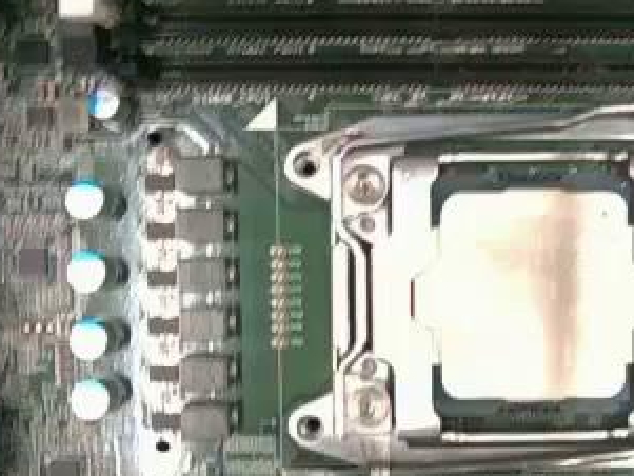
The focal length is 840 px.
In camera coordinates, the cpu at pixel x=536, y=291 has a depth of 18.3 cm.
The point at x=47, y=441 has a depth from the camera of 19.2 cm.
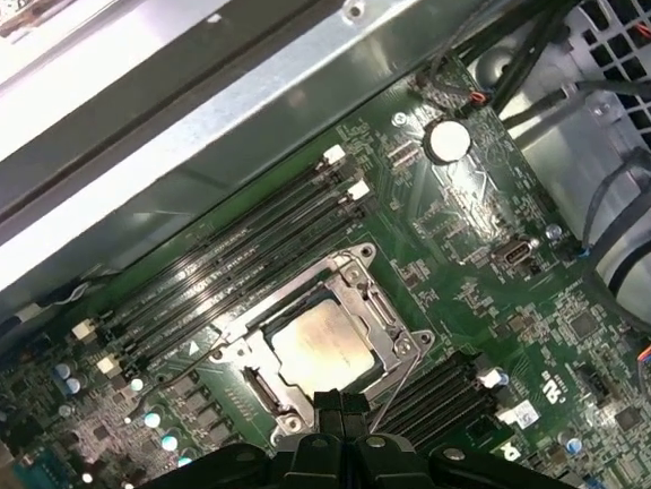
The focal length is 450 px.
In camera coordinates, the cpu at pixel x=320, y=349 has a depth of 23.1 cm.
The point at x=155, y=363 has a depth from the camera of 23.5 cm.
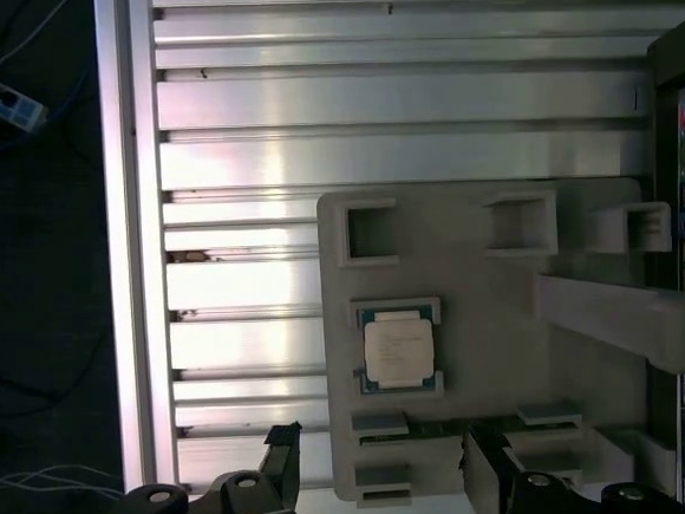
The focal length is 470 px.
In camera coordinates, the cpu at pixel x=398, y=351 has a depth of 29.4 cm.
The point at x=676, y=82 has a depth from the camera of 28.0 cm.
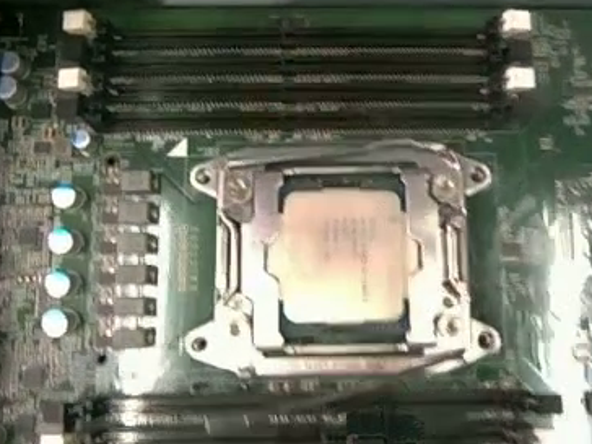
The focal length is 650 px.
In camera coordinates, the point at x=85, y=230 has a depth of 22.7 cm.
The point at x=288, y=33 has a depth from the camera of 23.1 cm.
